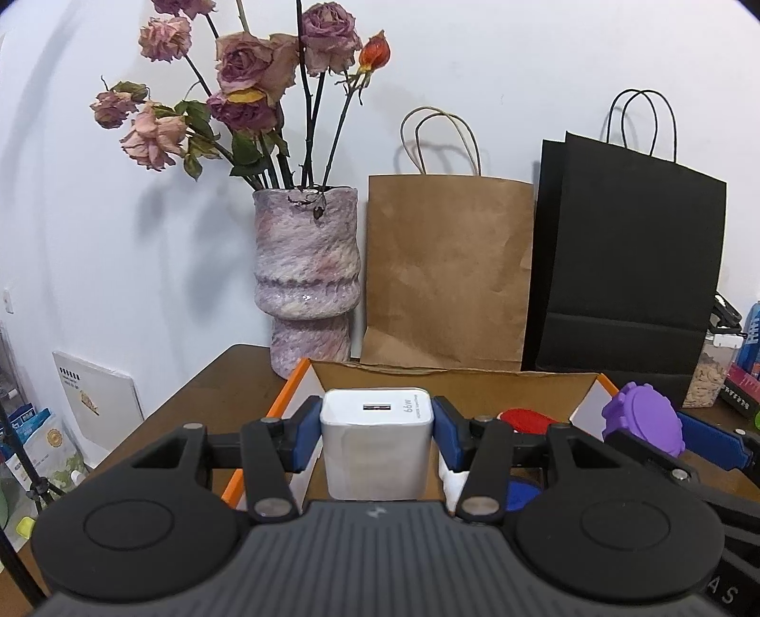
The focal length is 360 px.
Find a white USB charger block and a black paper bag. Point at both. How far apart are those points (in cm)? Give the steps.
White USB charger block: pixel (378, 442), depth ≈ 12.2 cm
Black paper bag: pixel (622, 257), depth ≈ 32.2 cm
Difference across the image ≈ 29.4 cm
Depth difference = 32.2 - 12.2 = 20.0 cm
Distance = √(difference across the image² + depth difference²) = √(29.4² + 20.0²) = 35.6 cm
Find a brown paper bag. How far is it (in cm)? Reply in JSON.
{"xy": [447, 271], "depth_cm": 40.8}
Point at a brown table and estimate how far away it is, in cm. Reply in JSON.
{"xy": [190, 404], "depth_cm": 37.7}
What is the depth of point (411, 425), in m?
0.12
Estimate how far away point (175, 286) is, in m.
0.57
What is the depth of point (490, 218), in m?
0.38
